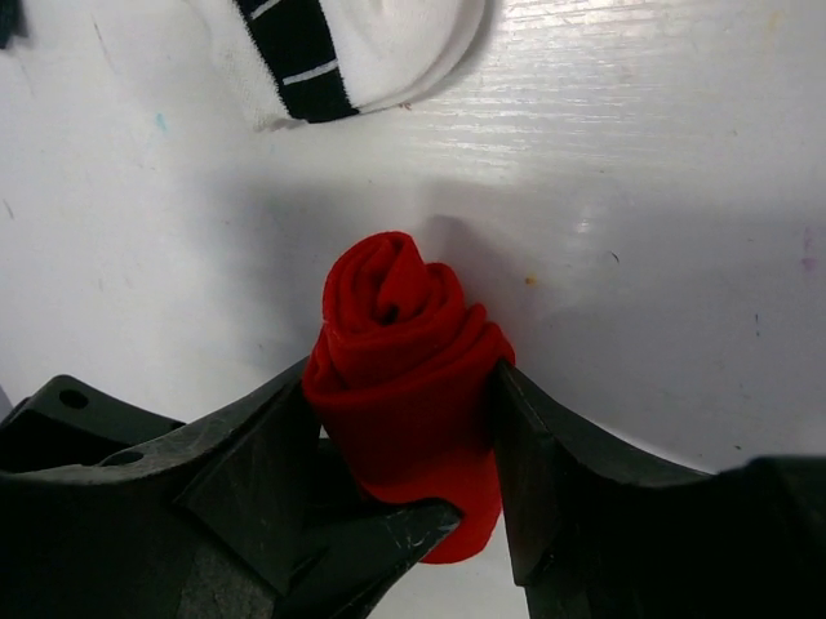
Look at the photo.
Please report the distance between the lens and the sock near (403, 360). Report lengths in mm.
118 millimetres
